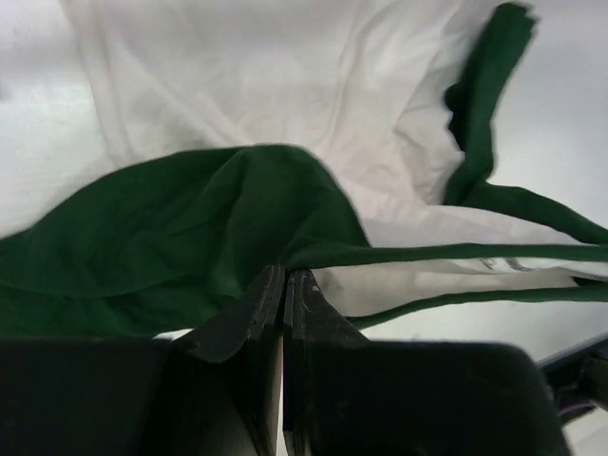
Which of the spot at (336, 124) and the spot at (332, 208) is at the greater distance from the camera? the spot at (336, 124)
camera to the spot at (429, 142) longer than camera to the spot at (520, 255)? yes
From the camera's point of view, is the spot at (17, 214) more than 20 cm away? yes
